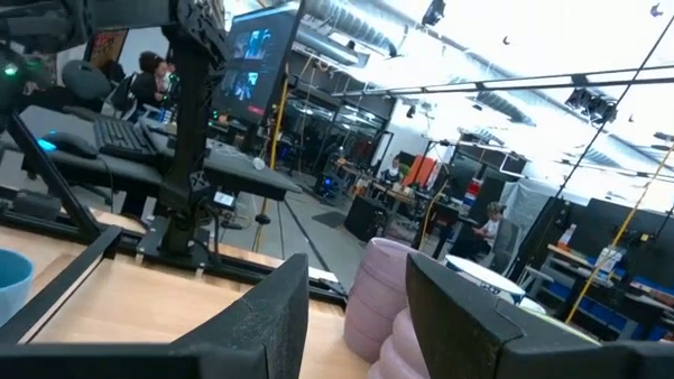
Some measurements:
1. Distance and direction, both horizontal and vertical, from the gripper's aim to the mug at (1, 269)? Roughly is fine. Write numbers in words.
Thirty-four centimetres to the left, thirteen centimetres down.
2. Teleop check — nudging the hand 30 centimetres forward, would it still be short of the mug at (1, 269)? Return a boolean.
False
